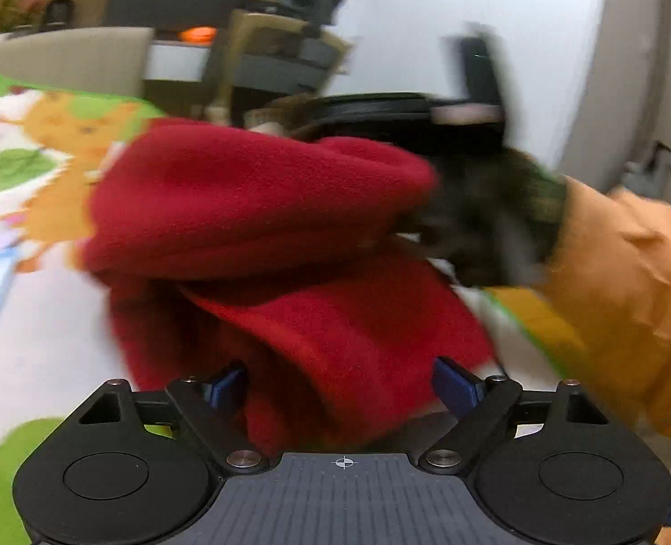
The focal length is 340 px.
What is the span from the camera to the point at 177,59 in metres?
1.097

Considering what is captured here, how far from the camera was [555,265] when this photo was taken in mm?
206

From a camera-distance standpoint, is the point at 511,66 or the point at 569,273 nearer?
the point at 569,273

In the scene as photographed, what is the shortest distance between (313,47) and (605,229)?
3.756 feet

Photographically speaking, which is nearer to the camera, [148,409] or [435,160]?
[148,409]

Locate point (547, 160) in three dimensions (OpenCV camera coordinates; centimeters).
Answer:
(52.4, -28.3, 69.0)

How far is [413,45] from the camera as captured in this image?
1052mm

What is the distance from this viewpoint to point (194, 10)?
121.3cm

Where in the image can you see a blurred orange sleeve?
[626,297]

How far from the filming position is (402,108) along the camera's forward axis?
17.9cm

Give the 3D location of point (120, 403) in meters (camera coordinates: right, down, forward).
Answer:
(-0.059, 0.035, 0.073)

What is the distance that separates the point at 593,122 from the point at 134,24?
6.271 ft

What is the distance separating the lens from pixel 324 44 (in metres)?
1.001

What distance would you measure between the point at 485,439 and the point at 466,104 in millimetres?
188

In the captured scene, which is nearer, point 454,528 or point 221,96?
point 454,528

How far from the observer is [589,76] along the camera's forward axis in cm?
55.9

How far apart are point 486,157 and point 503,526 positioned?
0.208m

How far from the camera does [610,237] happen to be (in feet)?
0.603
